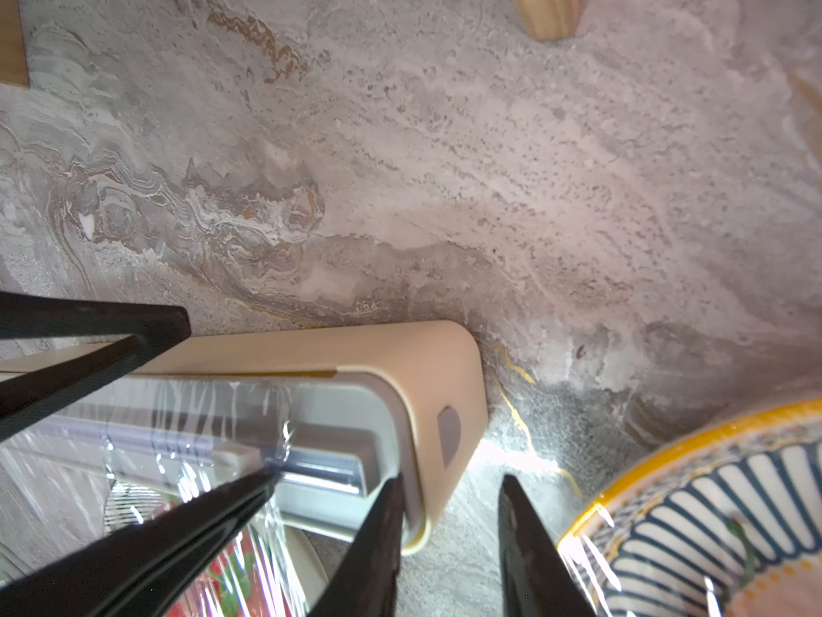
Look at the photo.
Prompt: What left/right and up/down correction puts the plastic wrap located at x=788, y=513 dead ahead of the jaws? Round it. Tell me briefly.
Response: Correction is 10 cm right and 1 cm down.

